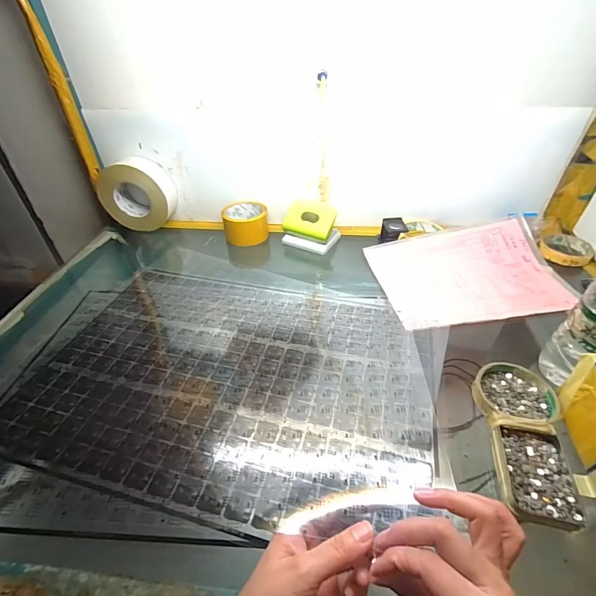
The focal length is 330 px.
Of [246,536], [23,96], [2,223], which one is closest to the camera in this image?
[246,536]

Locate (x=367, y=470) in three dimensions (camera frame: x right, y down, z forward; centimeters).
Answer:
(7.0, 17.4, 33.5)

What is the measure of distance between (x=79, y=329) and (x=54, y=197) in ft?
1.786

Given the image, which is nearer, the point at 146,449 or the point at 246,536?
the point at 246,536

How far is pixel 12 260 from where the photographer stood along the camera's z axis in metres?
1.048

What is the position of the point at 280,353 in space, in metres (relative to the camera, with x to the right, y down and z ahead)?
(-0.025, 0.077, 0.460)

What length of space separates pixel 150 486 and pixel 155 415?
79 mm

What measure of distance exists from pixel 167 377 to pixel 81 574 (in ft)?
0.651

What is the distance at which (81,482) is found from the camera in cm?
32.9

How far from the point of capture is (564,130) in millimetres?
605

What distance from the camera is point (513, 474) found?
0.328 m

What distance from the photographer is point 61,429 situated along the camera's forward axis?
377 mm

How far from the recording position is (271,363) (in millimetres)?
445

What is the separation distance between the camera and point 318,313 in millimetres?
522

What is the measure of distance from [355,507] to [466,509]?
8.5 centimetres

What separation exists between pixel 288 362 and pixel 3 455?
32.4cm

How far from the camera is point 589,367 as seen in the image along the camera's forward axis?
1.139 feet

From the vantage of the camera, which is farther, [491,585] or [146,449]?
[146,449]

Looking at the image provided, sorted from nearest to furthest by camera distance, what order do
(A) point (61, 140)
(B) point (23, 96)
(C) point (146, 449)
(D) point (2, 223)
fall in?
(C) point (146, 449) → (B) point (23, 96) → (A) point (61, 140) → (D) point (2, 223)

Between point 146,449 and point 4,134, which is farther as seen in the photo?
point 4,134

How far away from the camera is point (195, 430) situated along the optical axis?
37.3 cm

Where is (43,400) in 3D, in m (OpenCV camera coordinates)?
(-0.308, 0.124, 0.403)

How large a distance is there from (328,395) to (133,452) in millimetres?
222
